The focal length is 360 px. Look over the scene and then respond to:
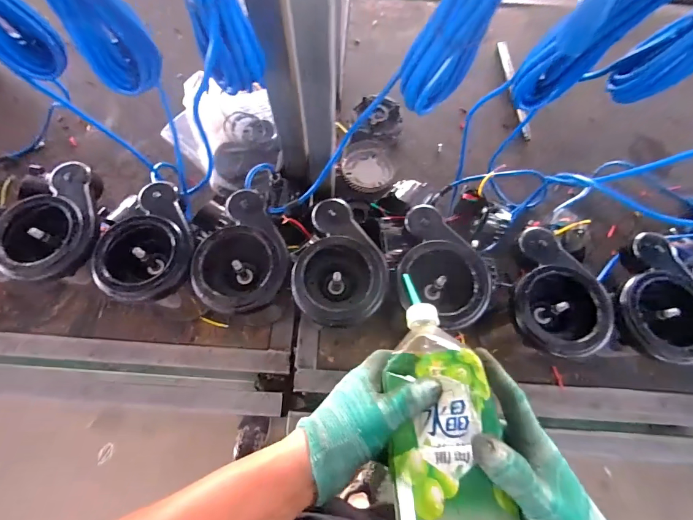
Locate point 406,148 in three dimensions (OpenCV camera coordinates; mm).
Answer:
(120, -223, 723)

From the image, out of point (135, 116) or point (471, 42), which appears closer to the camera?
point (471, 42)

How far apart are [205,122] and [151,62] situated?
0.969 feet

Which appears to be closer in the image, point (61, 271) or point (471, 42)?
point (471, 42)

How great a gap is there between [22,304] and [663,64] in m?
0.94

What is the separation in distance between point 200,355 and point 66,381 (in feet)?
3.81

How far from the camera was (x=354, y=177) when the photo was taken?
70.9cm

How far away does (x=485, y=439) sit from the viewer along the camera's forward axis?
27.3cm

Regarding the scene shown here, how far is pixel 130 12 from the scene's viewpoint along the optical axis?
34.5 cm

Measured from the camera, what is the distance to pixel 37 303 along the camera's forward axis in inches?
24.32

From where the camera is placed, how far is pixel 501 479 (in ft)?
0.86

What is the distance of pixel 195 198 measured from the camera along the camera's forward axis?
70.2cm

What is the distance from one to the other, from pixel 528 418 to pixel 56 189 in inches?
24.70

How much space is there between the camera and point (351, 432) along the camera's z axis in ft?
0.94

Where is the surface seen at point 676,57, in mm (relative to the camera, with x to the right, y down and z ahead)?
(306, -188, 335)

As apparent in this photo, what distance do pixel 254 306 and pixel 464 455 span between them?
0.29 meters

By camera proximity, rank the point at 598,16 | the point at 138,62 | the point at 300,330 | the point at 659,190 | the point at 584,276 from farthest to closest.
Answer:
1. the point at 659,190
2. the point at 300,330
3. the point at 584,276
4. the point at 138,62
5. the point at 598,16

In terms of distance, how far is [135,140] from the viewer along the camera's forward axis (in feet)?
2.43

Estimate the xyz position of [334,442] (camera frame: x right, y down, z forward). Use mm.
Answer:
(-9, 144, 285)

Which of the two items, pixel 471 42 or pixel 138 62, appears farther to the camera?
pixel 138 62

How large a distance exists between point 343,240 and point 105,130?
36.8 cm

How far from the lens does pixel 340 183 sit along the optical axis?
70.2cm

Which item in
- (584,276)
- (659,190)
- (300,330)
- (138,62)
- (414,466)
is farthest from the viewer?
(659,190)
